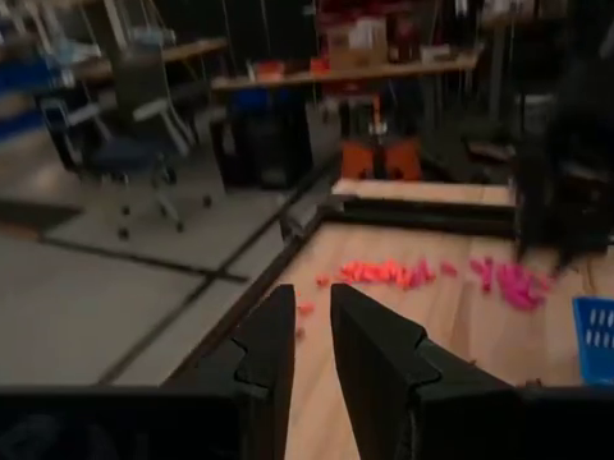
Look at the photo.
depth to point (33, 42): 491 cm
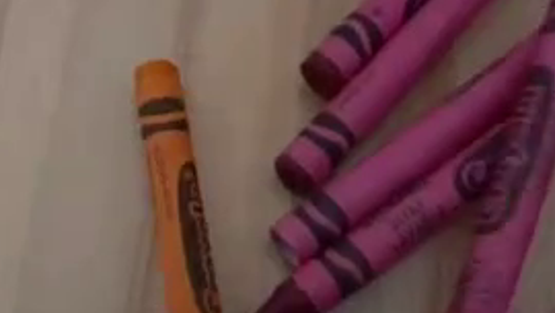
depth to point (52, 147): 12 cm
